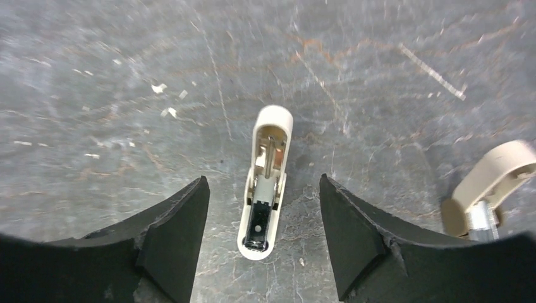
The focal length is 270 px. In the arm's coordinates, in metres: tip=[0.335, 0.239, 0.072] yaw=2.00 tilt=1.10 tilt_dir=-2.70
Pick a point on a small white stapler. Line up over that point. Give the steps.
Small white stapler: pixel (272, 129)
Spot straight below the gripper: (266, 189)
Gap right in the picture ~ 0.005 m
Gap up in the picture ~ 0.031 m
Picture right, in the arm's axes = (cos(yaw), sin(yaw)) = (cos(2.00), sin(2.00)) = (-0.416, 0.909)
Picture up, in the arm's axes = (-sin(yaw), cos(yaw)) = (-0.909, -0.416)
Move = gap right * picture right + gap up * picture up = 0.005 * (-0.416, 0.909) + 0.031 * (-0.909, -0.416) = (-0.030, -0.008) m
Goal = tip + move = (0.335, 0.239) + (-0.030, -0.008) = (0.305, 0.231) m
Distance to move = sqrt((-0.030)**2 + (-0.008)**2) = 0.031 m
Lined up before moving (within 0.02 m)? 0.031 >= 0.02, so no
